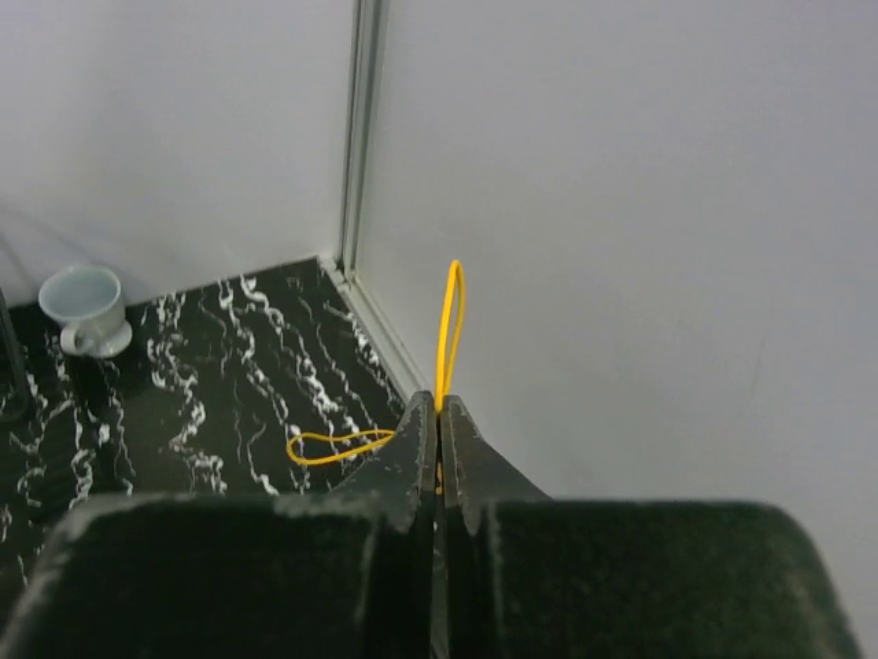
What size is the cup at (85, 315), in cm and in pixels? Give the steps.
Real size ≈ 11.5 cm
Opposite edges: (73, 265), (95, 356)
Size in pixels = √((95 − 73)² + (356 − 265)²) = 94 px
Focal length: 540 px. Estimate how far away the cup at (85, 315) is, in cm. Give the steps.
Depth = focal length × real size / size in pixels = 540 × 11.5 / 94 = 66.1 cm
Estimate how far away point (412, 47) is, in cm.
57.3
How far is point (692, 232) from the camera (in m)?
0.364
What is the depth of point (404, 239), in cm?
72.8
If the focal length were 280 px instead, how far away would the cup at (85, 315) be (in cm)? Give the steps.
Depth = focal length × real size / size in pixels = 280 × 11.5 / 94 = 34.3 cm
